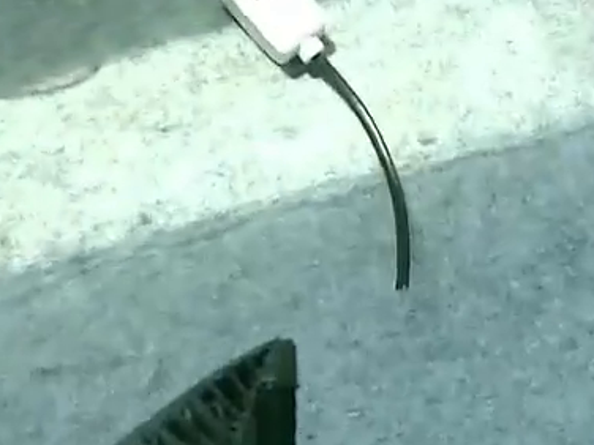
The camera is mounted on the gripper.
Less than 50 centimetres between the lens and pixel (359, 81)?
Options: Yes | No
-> Yes
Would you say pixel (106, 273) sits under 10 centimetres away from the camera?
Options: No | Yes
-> No
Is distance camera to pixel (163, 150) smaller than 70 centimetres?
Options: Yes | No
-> Yes
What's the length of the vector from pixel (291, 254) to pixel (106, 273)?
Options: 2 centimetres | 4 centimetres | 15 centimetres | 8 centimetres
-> 8 centimetres
